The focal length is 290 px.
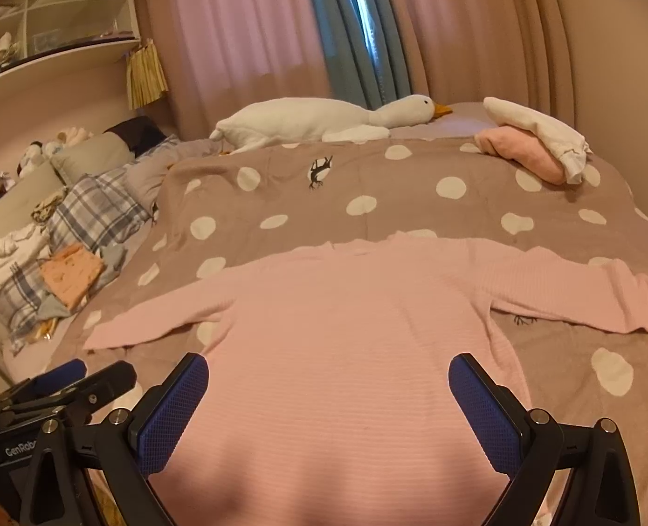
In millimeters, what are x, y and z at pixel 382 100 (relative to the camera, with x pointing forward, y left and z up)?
(1231, -283, 797)

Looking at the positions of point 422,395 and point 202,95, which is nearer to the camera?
point 422,395

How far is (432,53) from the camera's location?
3.362ft

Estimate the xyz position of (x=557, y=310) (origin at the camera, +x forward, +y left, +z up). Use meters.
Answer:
(0.263, -0.286, -0.055)

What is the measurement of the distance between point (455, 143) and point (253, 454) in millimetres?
793

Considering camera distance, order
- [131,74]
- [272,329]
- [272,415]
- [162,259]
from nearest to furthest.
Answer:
[272,415]
[272,329]
[162,259]
[131,74]

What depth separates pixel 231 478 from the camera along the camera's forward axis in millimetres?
202

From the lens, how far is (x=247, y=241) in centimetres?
61.1

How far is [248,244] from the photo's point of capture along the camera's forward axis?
598mm

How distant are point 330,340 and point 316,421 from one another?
0.337ft

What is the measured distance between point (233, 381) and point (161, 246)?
58.9 centimetres

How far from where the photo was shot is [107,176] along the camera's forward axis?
960 millimetres

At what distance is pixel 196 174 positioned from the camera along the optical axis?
769 mm

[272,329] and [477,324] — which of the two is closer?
[477,324]

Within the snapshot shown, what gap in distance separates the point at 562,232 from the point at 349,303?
399mm

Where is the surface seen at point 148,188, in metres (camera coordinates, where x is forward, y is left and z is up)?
(0.957, 0.689, 0.299)

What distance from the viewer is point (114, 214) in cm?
87.1

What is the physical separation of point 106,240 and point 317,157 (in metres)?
0.77

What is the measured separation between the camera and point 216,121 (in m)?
1.50

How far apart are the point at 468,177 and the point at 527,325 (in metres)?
0.41

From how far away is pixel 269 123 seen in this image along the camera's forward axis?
0.81m

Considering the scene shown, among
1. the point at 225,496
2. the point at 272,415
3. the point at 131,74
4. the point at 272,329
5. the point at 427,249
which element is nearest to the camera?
the point at 225,496
